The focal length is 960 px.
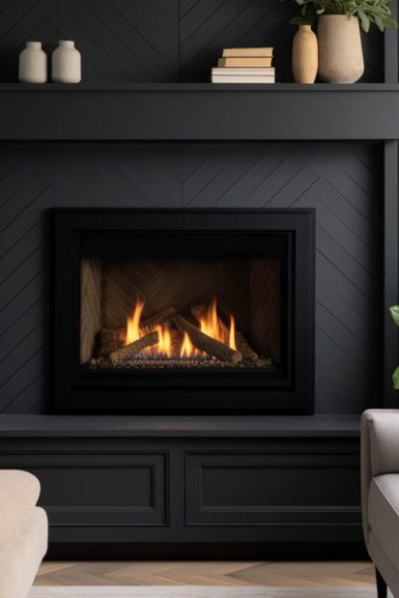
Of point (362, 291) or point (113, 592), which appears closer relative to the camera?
point (113, 592)

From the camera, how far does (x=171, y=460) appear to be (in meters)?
3.65

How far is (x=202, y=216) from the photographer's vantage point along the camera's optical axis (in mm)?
3877

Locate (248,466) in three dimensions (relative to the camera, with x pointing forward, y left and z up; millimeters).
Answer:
(3674, -186, -632)

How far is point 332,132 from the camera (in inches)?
143

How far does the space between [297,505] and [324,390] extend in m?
0.50

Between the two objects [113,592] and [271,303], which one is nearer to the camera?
[113,592]

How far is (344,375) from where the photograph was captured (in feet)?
12.9

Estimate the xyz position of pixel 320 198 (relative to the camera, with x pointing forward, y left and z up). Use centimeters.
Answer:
(391, -49, 41)

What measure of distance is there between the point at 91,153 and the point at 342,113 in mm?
1013

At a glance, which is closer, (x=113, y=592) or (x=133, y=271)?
(x=113, y=592)

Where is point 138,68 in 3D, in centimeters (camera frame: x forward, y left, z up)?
(381, 24, 93)

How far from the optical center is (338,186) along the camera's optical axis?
3909 mm

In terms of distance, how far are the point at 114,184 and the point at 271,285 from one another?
77 cm

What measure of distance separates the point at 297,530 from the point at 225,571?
0.32m

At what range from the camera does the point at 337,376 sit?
3.95 meters

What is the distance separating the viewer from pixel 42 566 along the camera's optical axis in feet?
11.8

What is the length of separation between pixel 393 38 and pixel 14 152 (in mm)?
1573

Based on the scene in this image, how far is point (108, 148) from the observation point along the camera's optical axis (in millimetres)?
3855

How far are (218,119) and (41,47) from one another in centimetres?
76

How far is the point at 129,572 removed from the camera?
141 inches
